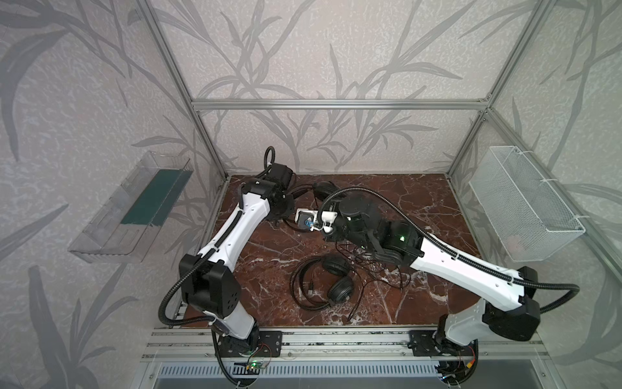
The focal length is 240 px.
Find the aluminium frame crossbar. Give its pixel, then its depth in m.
(198, 105), 0.956 m
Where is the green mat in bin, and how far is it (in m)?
(160, 195), 0.665 m
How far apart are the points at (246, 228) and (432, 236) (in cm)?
37.3
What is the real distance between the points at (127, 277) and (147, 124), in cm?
46.7
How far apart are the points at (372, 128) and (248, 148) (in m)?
0.594
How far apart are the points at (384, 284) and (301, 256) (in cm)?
33.2
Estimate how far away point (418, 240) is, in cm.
45.7
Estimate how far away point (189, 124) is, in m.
0.989
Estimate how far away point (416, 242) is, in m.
0.460
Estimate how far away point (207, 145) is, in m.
1.089
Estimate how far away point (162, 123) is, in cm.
83.1
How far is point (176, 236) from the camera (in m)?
0.907
